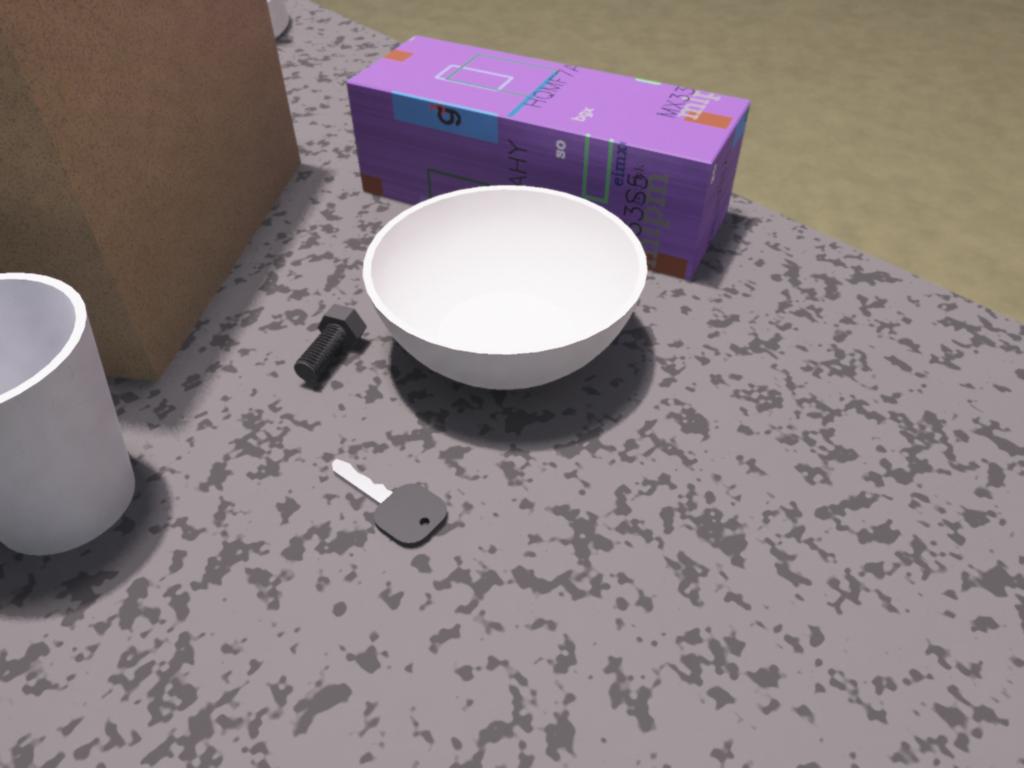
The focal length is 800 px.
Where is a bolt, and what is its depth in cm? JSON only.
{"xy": [331, 341], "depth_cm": 36.3}
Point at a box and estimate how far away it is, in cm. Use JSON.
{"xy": [551, 140], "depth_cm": 39.7}
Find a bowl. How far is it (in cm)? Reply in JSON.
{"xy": [505, 283], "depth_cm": 40.1}
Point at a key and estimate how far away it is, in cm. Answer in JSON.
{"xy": [399, 508], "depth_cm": 30.7}
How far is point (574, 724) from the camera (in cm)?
25.1
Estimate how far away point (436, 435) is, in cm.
33.9
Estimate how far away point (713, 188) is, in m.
0.392
